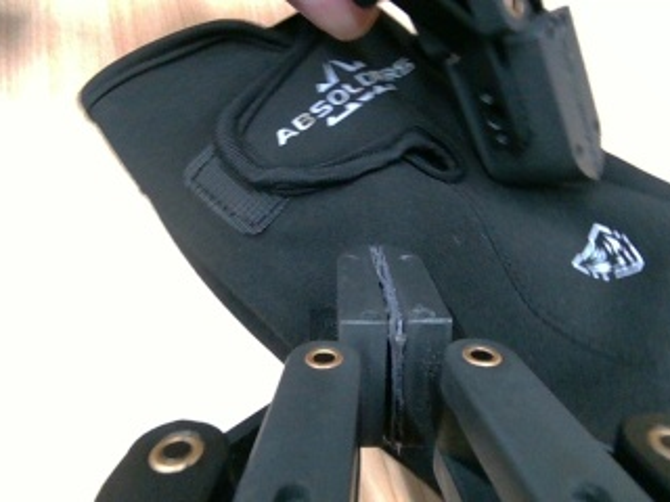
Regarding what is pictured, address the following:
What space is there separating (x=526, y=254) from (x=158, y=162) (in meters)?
0.102

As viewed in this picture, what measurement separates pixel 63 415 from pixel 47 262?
44 mm

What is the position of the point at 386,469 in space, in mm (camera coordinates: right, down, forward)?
(11, 45, 94)

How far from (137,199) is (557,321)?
11.5 centimetres

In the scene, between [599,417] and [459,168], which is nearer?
[599,417]

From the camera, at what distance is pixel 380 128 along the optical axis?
0.128m

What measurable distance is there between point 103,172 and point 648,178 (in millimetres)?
156

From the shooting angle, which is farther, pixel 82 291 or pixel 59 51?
pixel 59 51

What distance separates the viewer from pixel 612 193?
11.9 cm

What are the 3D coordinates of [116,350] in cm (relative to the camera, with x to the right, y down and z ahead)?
(-5.7, 2.6, 11.7)

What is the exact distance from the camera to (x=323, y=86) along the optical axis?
0.467ft

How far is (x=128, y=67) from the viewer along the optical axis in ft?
0.472

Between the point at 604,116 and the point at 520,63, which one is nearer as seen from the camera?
the point at 520,63

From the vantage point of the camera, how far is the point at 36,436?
109 mm

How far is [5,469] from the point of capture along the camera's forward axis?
10.6 cm

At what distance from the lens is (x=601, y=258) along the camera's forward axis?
0.362 feet

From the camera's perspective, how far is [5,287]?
0.125 meters

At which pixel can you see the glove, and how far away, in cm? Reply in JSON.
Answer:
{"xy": [478, 241], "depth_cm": 11.1}
